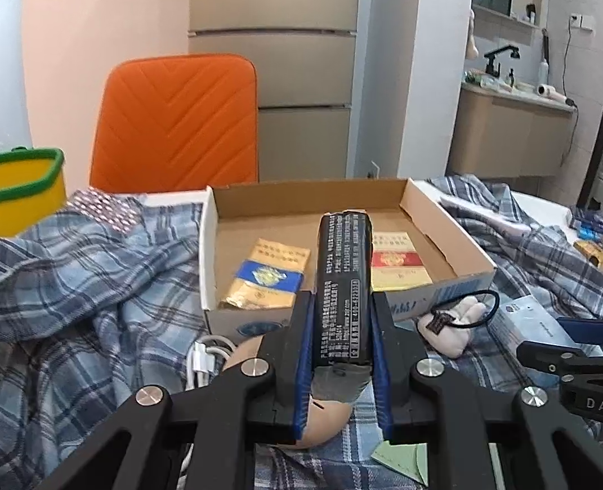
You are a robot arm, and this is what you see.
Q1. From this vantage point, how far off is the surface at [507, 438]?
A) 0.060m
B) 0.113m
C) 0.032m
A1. A

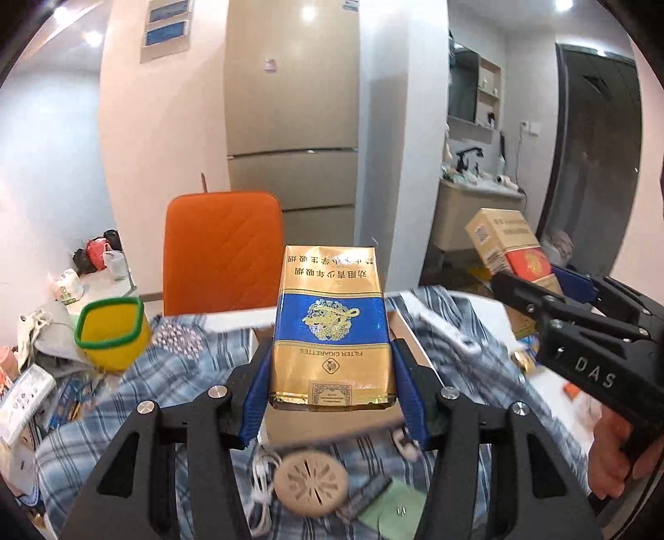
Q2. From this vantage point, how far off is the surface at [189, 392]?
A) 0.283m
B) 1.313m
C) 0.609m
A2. A

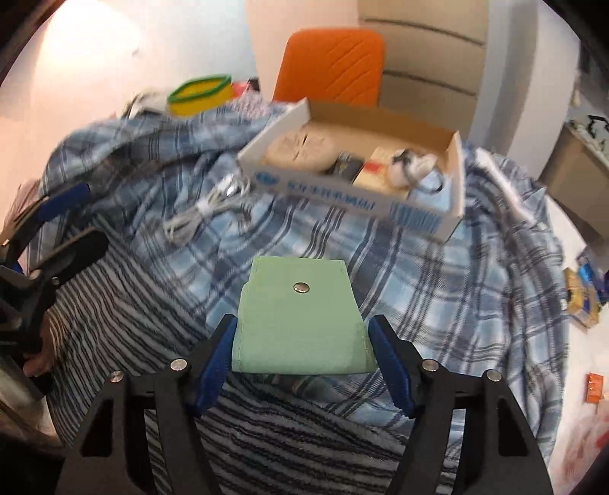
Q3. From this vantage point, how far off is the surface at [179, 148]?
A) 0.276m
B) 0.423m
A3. A

